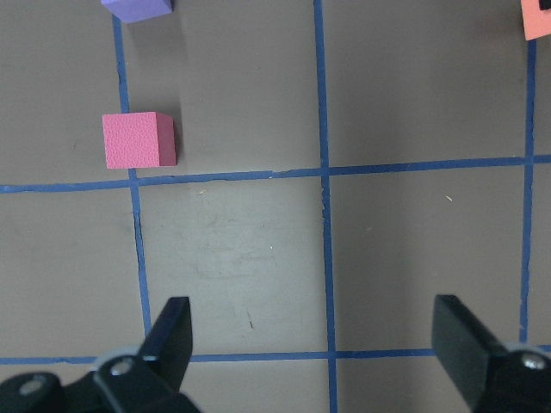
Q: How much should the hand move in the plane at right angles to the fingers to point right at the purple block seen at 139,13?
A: 18.4 centimetres to the left; 19.2 centimetres up
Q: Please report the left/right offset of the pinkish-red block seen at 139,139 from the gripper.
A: 17.6 centimetres to the left
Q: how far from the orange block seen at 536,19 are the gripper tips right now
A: 41.2 centimetres
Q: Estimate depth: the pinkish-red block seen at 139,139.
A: 44.2 centimetres
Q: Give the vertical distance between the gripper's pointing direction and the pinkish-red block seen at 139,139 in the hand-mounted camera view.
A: 5.0 centimetres up
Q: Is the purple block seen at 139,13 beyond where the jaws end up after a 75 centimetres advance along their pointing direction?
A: no
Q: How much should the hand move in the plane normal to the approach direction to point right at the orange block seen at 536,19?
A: 23.8 centimetres to the right; 17.1 centimetres up
